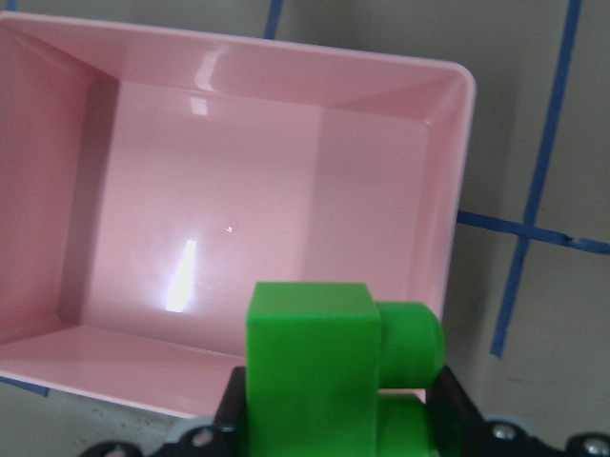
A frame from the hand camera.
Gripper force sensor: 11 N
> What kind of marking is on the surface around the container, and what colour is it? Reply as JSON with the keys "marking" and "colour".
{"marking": "lines", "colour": "blue"}
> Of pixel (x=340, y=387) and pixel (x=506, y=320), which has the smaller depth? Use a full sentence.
When pixel (x=340, y=387) and pixel (x=506, y=320) are compared by distance to the camera, the closer is pixel (x=340, y=387).
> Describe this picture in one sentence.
A bright green blocky object is at the gripper in front of an empty pink bin, which sits on a grey surface marked with blue lines.
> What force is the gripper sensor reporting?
11 N
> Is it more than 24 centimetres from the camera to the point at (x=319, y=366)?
no
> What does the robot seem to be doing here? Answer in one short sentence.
It seems to be moving a green object into or out of a pink bin.
